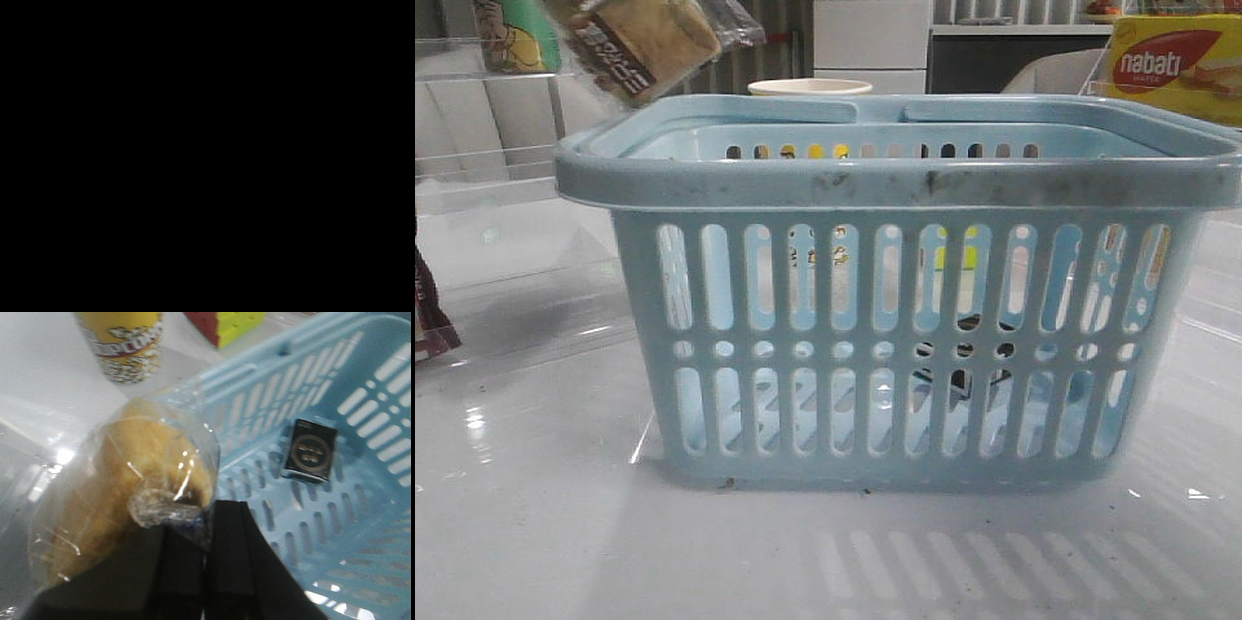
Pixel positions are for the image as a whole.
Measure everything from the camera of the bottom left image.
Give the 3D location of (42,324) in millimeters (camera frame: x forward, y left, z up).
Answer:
(474, 244, 190)

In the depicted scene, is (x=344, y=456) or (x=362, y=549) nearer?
(x=362, y=549)

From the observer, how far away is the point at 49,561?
0.127 metres

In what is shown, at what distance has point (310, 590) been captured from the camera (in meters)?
0.342

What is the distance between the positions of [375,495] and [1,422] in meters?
0.485

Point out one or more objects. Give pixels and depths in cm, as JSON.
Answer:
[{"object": "bread", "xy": [128, 485], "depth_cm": 11.3}, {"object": "yellow popcorn cup", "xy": [125, 344], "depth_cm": 35.9}, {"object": "colored cube", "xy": [224, 325], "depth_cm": 42.9}, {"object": "basket floor", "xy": [276, 502], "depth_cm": 38.3}]

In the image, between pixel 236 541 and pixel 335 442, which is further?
pixel 335 442

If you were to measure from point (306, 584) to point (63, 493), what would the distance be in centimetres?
30.1

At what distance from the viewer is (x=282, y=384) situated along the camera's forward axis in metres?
0.301

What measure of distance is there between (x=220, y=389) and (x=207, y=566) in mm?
182

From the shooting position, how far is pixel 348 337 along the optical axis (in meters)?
0.294

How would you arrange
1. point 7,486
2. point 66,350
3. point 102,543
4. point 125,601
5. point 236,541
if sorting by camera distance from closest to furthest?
point 125,601 < point 236,541 < point 102,543 < point 7,486 < point 66,350

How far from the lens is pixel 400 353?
30.7 centimetres

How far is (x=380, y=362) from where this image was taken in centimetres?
32.8

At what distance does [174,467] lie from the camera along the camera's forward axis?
11.9cm

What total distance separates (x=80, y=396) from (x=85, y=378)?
0.100ft

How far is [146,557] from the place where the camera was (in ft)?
0.261

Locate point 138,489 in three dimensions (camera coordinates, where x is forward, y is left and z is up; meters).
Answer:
(0.111, 0.024, -0.013)
